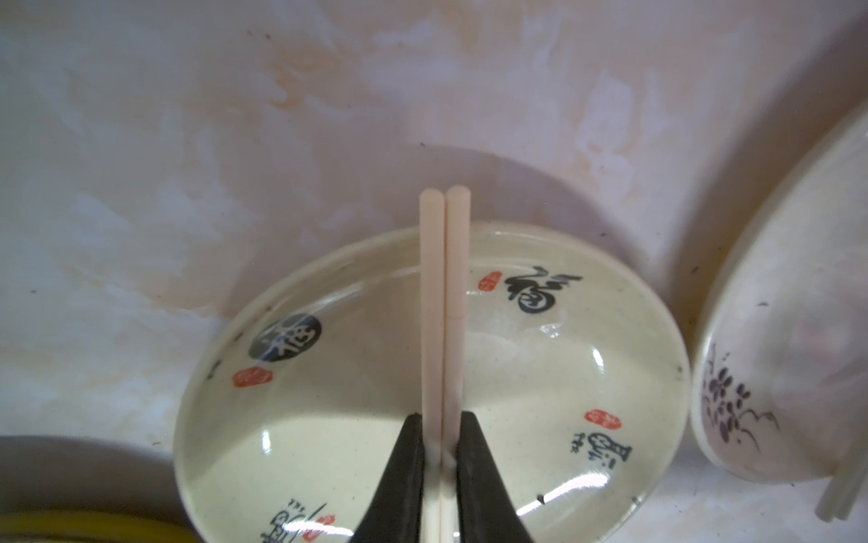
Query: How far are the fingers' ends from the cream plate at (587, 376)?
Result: The fingertips are 52 millimeters from the cream plate at (587, 376).
